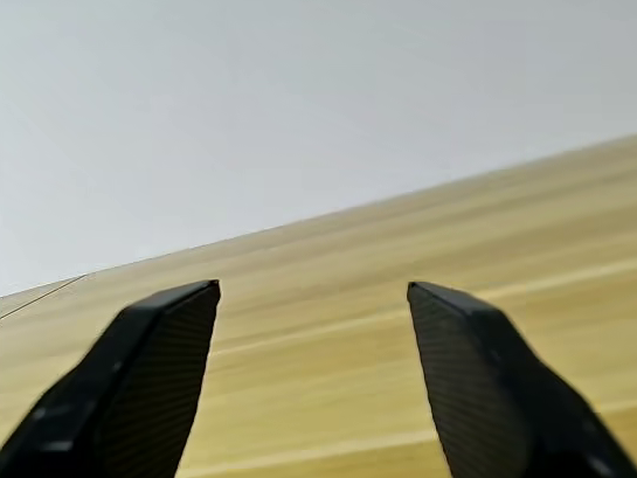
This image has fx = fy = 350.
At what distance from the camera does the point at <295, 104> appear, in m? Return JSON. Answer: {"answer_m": 0.542}
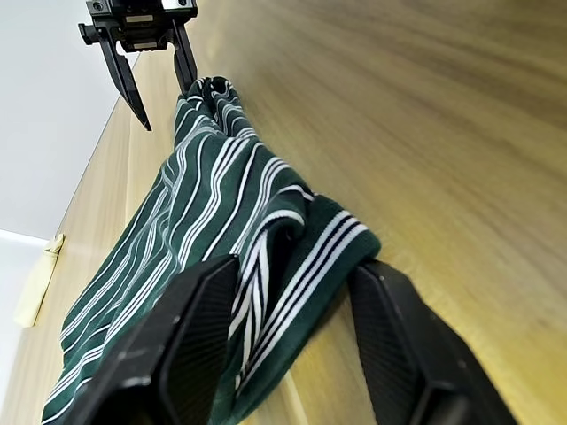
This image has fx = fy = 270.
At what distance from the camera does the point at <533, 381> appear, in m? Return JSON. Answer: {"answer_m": 0.069}
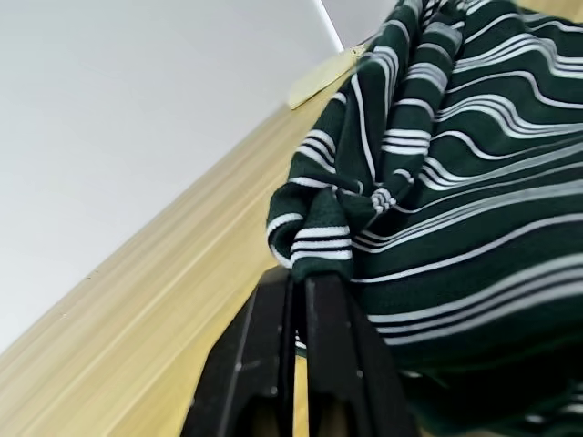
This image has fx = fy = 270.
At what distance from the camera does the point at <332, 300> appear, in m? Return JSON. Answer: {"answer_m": 0.070}
